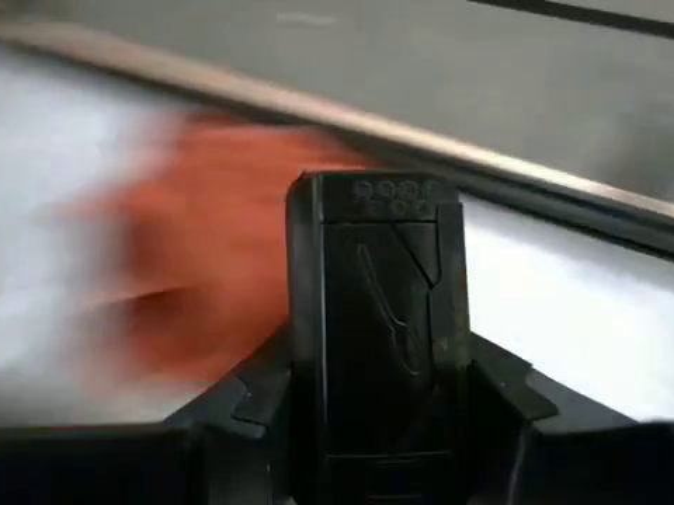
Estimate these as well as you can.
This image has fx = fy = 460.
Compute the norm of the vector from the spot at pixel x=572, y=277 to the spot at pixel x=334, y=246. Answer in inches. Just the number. 10.4
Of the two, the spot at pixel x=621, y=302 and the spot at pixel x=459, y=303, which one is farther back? spot at pixel x=621, y=302
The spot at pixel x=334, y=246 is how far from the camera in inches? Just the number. 3.2
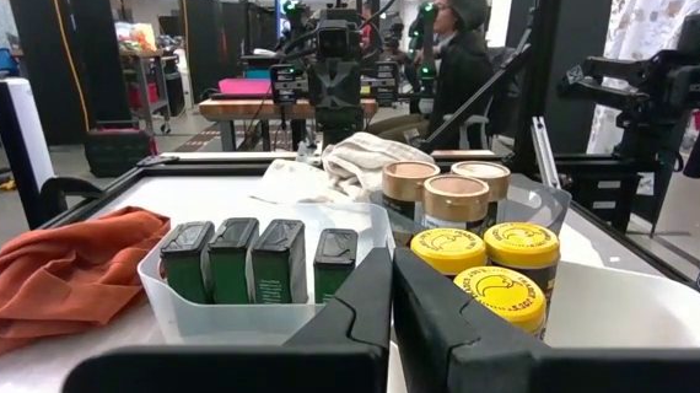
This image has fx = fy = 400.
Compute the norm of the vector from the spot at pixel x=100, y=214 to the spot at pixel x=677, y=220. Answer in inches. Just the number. 136.2
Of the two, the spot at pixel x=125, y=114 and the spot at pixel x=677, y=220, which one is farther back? spot at pixel x=125, y=114
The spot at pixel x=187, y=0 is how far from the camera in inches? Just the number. 176.5
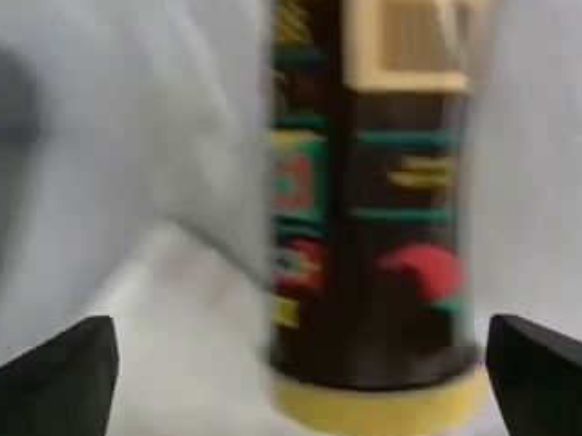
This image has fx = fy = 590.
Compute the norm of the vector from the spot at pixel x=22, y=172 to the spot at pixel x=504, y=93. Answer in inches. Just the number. 5.5
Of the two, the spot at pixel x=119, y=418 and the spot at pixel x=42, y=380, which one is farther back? spot at pixel x=119, y=418
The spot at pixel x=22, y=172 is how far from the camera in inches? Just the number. 7.1
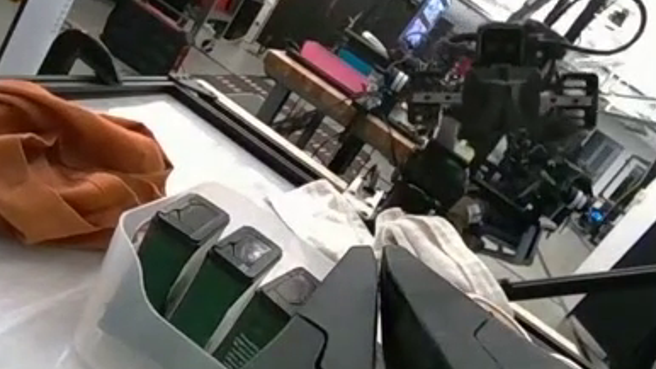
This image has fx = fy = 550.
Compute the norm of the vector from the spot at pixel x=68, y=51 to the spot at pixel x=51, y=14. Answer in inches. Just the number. 73.7
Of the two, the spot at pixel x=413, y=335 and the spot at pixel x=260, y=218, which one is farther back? spot at pixel x=260, y=218
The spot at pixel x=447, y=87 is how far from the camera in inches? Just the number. 22.6
